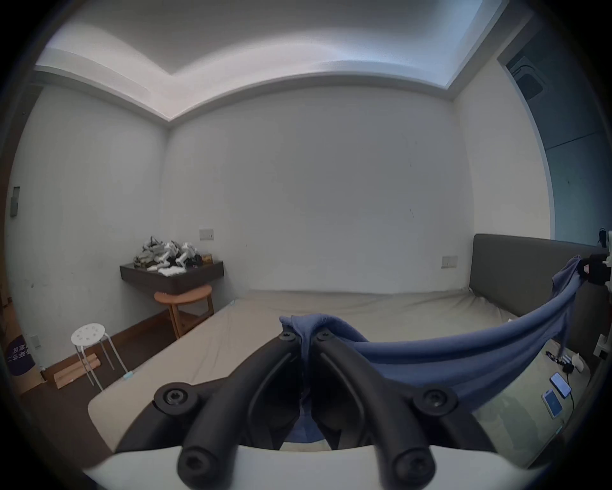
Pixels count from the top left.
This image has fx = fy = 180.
Operator: Is the spot at 389,335 less than 1800 mm from the camera?
Robot: yes
Operator: Which one is deeper in the image, the spot at 376,322 or the spot at 417,109?
Robot: the spot at 417,109
Operator: What's the camera depth reading for the spot at 188,374? A rough figure will do.
Robot: 477 mm
Operator: The spot at 459,312 is how far from the camera? A rough figure will do.
Robot: 854 mm
Operator: Could you estimate how far the spot at 335,254 is from the camera? A rough figure will do.
Robot: 1385 mm
Operator: What depth would a depth sensor at the camera report for the spot at 278,110? A rough figure will do.
Robot: 1333 mm
